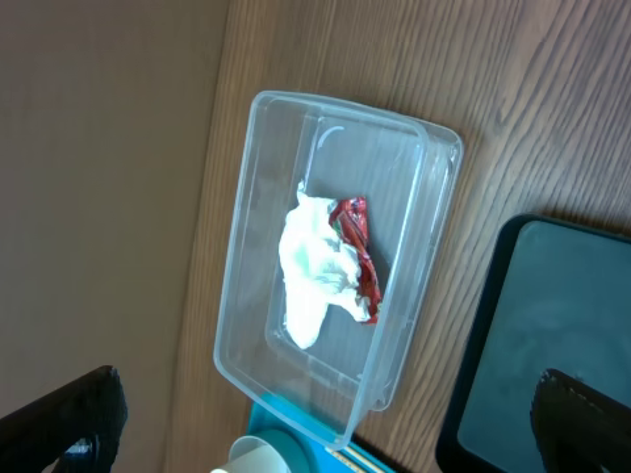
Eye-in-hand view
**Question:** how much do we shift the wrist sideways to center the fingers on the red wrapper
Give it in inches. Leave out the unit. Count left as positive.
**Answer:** -0.9

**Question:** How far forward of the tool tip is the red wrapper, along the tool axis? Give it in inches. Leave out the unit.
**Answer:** 14.2

